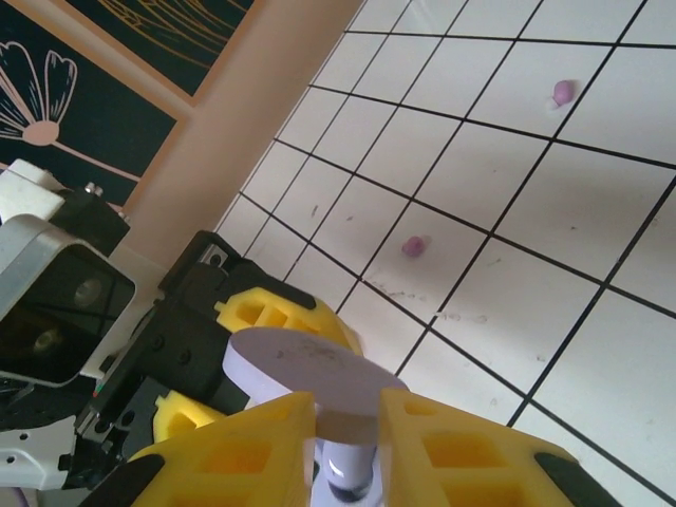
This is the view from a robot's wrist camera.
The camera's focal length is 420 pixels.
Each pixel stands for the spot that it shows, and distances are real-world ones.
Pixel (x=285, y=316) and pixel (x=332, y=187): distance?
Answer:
38.5 cm
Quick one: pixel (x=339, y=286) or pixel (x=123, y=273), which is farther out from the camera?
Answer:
pixel (x=339, y=286)
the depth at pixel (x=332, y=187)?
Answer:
52.7 cm
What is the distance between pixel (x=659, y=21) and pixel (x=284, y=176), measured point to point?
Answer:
43.6 cm
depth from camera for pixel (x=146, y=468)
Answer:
6.0 cm
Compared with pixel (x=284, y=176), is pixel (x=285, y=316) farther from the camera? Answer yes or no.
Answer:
no
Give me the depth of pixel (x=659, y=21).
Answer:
34.9 cm
